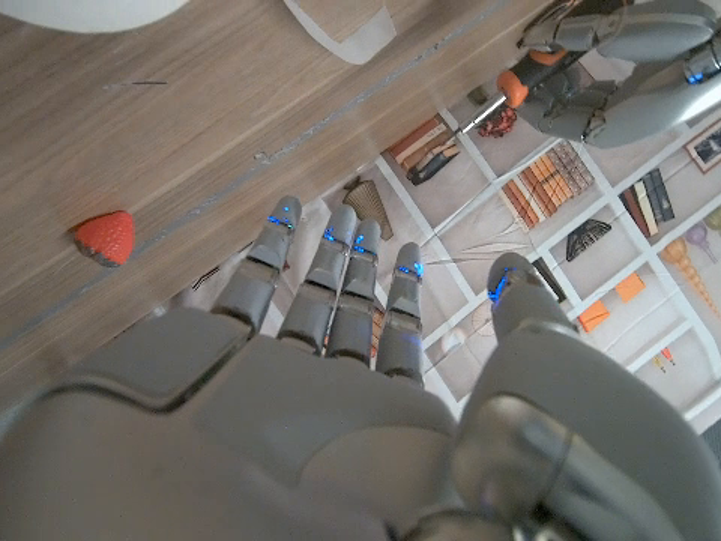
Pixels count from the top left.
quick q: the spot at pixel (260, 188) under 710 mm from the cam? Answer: yes
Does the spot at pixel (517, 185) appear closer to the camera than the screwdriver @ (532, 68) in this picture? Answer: no
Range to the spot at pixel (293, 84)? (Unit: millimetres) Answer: 319 mm
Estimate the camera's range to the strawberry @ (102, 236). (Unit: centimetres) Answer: 29.6 cm
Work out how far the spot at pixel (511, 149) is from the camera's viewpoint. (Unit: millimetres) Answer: 704 mm
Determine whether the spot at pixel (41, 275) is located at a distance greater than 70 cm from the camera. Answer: no
